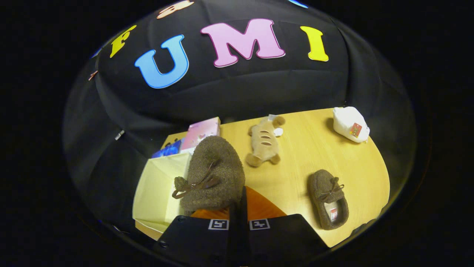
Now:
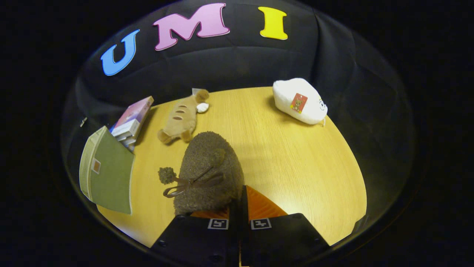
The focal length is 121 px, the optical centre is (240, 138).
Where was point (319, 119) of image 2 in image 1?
[364, 139]
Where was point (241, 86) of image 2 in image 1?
[296, 107]
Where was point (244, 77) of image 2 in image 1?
[298, 99]
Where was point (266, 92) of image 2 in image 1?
[322, 114]
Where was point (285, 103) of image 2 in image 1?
[344, 129]
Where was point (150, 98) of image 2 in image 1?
[217, 118]
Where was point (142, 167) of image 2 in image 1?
hidden
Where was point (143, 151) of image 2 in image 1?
hidden
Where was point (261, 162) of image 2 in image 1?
[334, 175]
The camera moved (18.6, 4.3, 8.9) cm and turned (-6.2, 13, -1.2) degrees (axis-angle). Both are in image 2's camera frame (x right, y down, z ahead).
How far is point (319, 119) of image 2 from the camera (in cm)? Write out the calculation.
Same point in image 1: (364, 139)
Lens distortion: too large to triangulate
Estimated depth: about 30.8 cm
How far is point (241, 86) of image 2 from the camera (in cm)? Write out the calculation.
Same point in image 1: (296, 107)
Lens distortion: too large to triangulate
Estimated depth: about 61.3 cm
